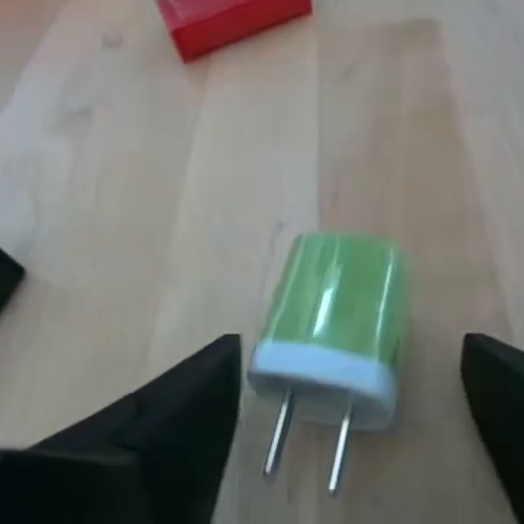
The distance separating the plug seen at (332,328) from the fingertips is 2.2cm.
